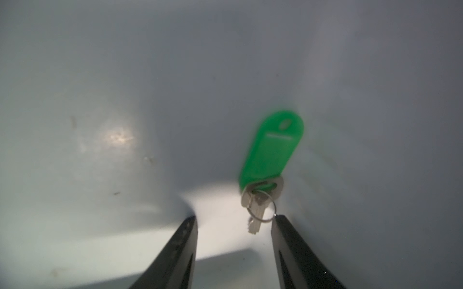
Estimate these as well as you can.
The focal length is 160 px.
> Distance from the end of the fingers to the green key at (271, 152), please. Don't use digits.
Five centimetres.
